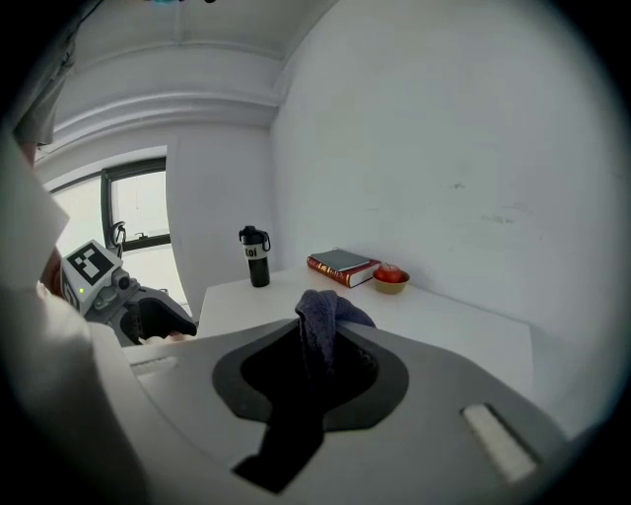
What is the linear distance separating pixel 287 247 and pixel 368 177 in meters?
1.006

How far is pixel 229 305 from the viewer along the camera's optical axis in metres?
0.402

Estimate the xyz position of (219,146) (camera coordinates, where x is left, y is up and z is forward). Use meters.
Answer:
(0.995, 1.053, 1.200)

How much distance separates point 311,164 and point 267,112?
0.986 meters

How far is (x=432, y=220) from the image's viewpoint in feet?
1.232

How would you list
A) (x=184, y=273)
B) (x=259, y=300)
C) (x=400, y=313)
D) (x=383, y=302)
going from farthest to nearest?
(x=184, y=273), (x=259, y=300), (x=383, y=302), (x=400, y=313)

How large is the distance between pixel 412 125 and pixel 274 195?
135.4cm

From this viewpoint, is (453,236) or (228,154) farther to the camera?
(228,154)

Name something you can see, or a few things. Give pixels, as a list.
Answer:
- cloth (319, 322)

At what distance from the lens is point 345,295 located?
0.443 meters

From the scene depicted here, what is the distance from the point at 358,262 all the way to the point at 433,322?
0.312m

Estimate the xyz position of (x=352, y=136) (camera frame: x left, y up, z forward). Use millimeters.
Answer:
(-160, 490, 553)

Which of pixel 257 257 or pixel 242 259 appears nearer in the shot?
pixel 257 257

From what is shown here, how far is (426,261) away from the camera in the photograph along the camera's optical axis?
16.07 inches

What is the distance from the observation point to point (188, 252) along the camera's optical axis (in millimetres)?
1195

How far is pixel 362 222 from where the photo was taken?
23.99 inches

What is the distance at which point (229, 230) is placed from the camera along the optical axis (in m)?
1.385

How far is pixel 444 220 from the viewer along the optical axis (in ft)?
1.133
